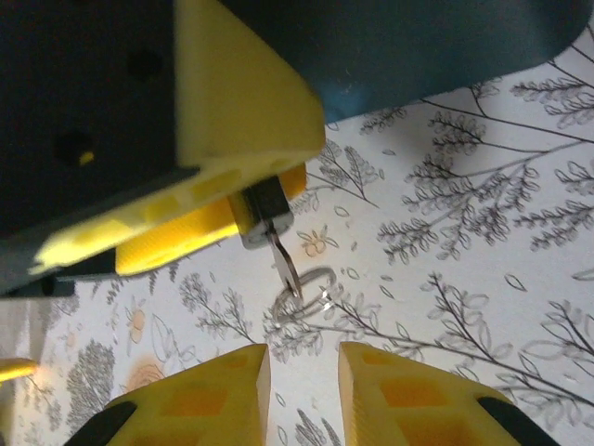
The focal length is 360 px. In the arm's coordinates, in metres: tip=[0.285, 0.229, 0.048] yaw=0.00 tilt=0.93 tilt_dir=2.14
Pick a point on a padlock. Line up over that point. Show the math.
Padlock: at (266, 216)
Going straight down, the gripper lands at: (365, 354)
Offset right in the picture ~ 0.005 m (as if seen from straight overhead; perspective puts the point's pixel left of the landing spot)
Offset up in the picture ~ 0.032 m
Picture right, in the arm's axes = (cos(yaw), sin(yaw)) = (cos(0.00), sin(0.00)) = (1.000, 0.000)
Picture up, in the arm's axes = (-sin(yaw), cos(yaw)) = (0.000, 1.000)
Move = offset right * picture right + offset up * picture up = 0.005 * (1.000, 0.000) + 0.032 * (0.000, 1.000) = (0.005, 0.032) m
Target = tip + move = (0.285, 0.229) + (0.005, 0.032) = (0.290, 0.261) m
Length of the move = sqrt(0.005**2 + 0.032**2) = 0.032 m
Already lined up (within 0.02 m)? 0.032 >= 0.02, so no
